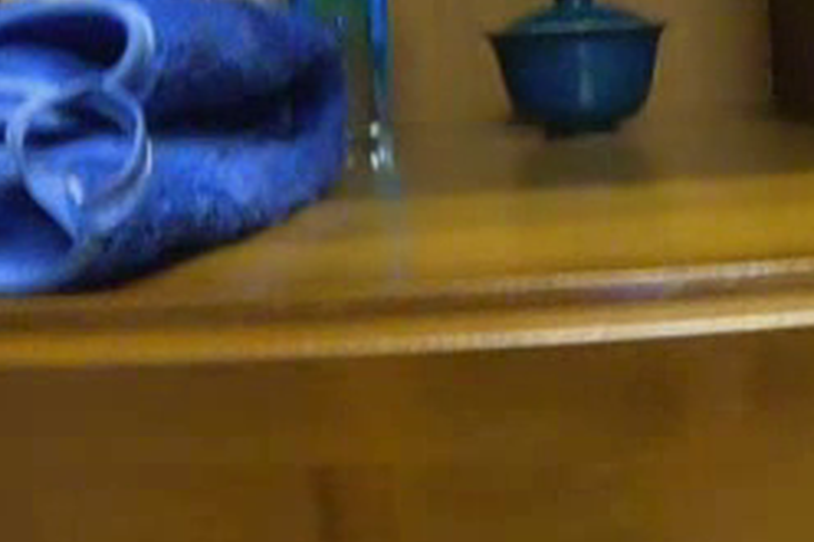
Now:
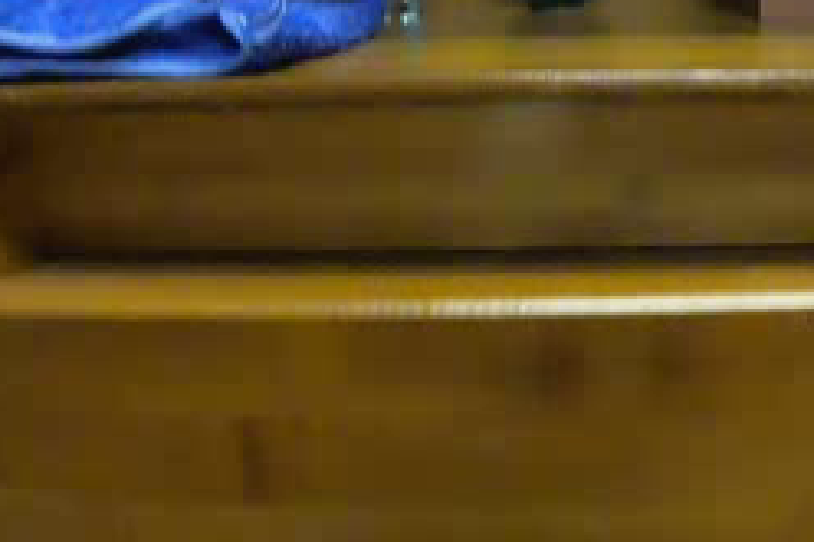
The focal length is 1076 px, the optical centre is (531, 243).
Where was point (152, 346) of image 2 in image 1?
moved
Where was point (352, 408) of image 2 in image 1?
moved
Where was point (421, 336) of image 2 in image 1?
moved
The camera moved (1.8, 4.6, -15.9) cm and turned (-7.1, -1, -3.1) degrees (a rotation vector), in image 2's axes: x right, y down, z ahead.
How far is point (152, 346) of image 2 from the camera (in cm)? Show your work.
Same point in image 1: it moved, so can't triangulate
Depth ~ 17.8 cm
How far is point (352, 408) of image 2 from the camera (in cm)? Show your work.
Same point in image 1: it moved, so can't triangulate
Depth ~ 18.1 cm
